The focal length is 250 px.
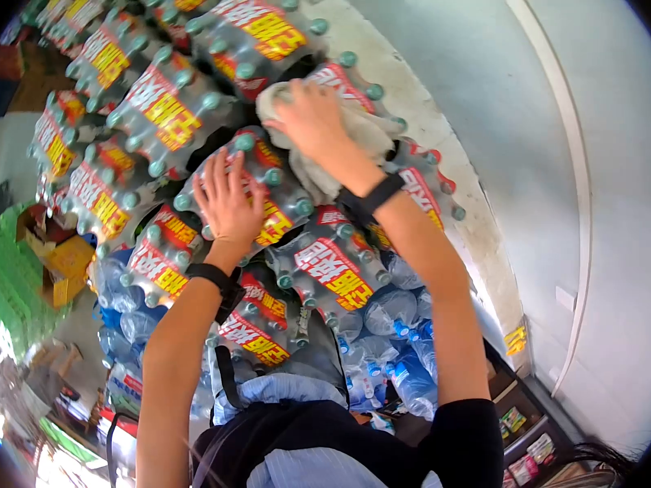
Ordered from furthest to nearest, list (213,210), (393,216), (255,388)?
(255,388) → (213,210) → (393,216)

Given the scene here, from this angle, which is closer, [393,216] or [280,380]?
[393,216]

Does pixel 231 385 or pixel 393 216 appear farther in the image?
pixel 231 385

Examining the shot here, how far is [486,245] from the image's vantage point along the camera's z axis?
0.730m

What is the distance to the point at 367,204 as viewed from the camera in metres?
0.299

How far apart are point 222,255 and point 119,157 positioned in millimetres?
294

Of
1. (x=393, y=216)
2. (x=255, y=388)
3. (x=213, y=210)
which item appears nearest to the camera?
(x=393, y=216)

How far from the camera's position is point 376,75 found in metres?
0.488

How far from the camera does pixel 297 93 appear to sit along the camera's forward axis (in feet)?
0.899

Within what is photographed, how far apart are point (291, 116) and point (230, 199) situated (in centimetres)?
14.0

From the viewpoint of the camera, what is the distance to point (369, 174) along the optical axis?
284mm

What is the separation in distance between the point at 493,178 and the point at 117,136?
3.093 feet

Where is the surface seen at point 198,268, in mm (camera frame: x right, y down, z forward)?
(-166, 33, 296)

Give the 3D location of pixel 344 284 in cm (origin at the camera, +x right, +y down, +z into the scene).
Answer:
(3.5, 7.4, 45.0)

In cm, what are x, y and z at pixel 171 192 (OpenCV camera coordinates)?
(-31.0, -10.2, 42.8)

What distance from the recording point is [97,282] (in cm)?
69.9

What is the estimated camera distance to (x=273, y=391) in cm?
38.0

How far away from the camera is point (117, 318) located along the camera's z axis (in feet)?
2.726

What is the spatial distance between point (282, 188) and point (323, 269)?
15.4 cm

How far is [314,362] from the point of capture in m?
0.530

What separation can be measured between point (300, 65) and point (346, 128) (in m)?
0.182

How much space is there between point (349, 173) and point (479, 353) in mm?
253

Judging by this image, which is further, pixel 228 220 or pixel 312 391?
pixel 312 391
